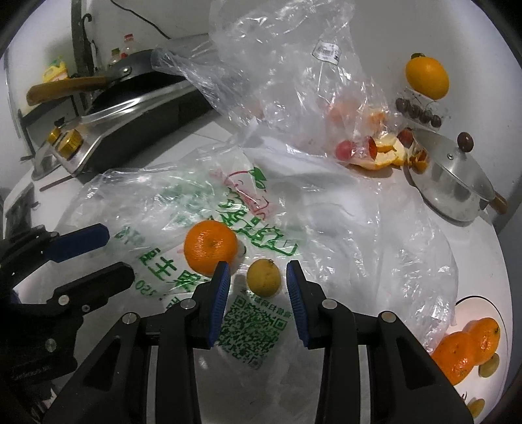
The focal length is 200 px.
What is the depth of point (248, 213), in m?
0.19
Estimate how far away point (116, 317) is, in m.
0.12
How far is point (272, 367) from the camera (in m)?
0.10
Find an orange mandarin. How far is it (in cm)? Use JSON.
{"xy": [210, 246], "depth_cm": 13.1}
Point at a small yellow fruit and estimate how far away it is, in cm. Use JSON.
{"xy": [263, 277], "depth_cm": 12.7}
